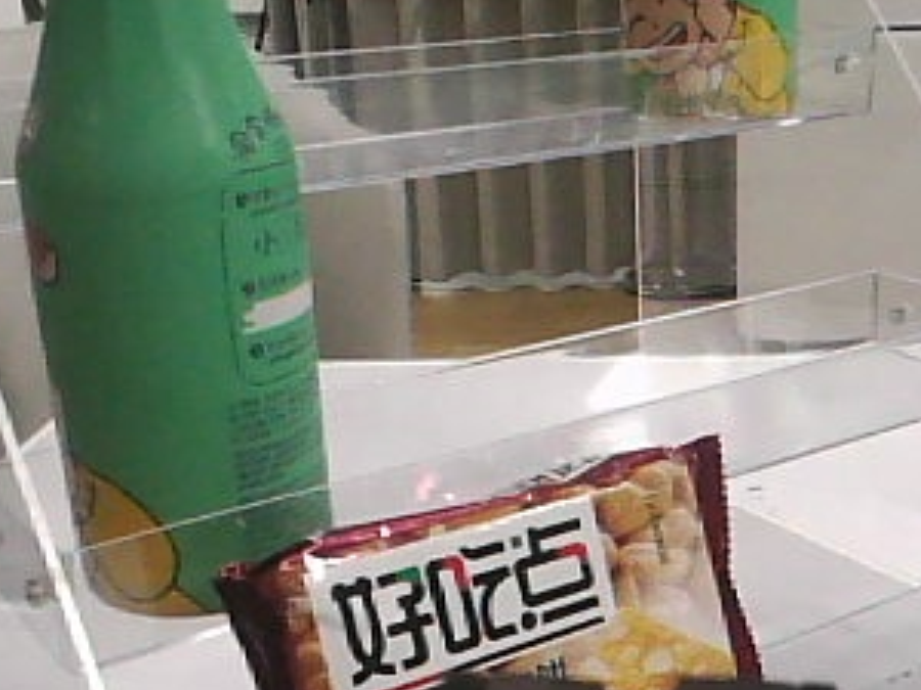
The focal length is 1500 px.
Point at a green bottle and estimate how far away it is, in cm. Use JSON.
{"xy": [164, 234], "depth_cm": 34.9}
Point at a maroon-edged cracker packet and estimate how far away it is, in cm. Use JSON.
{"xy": [492, 636], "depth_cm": 37.0}
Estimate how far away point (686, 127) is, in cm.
52.8
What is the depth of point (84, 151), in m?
0.345
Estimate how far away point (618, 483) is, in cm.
39.7
